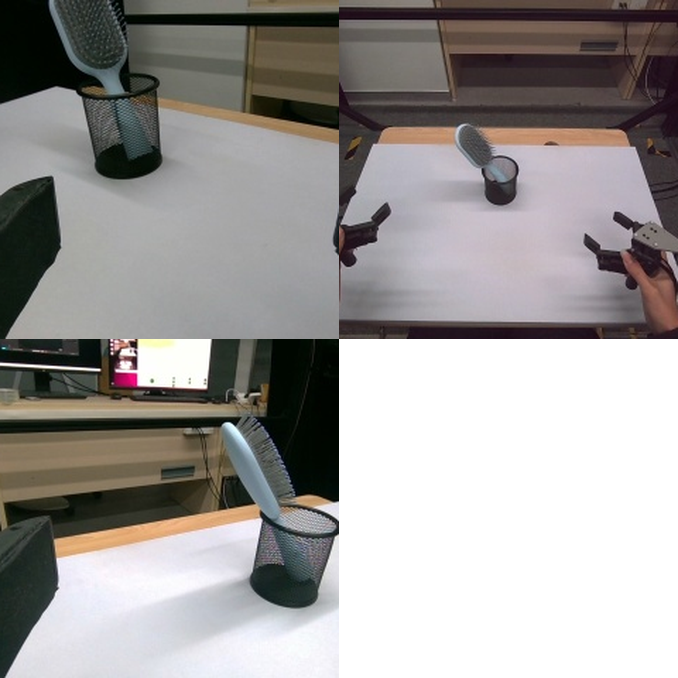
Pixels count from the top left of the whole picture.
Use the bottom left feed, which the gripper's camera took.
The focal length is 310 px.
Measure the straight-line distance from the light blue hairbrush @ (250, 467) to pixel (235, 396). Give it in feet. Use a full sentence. From the light blue hairbrush @ (250, 467) to pixel (235, 396) it is 5.8 ft.
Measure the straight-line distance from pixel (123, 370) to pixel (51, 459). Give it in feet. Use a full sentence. From pixel (123, 370) to pixel (51, 459) it is 2.3 ft.
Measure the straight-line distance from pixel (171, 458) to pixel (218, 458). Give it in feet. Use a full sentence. From pixel (171, 458) to pixel (218, 458) it is 1.0 ft.
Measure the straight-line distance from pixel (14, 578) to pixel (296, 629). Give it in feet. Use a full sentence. From pixel (14, 578) to pixel (296, 629) it is 1.1 ft.
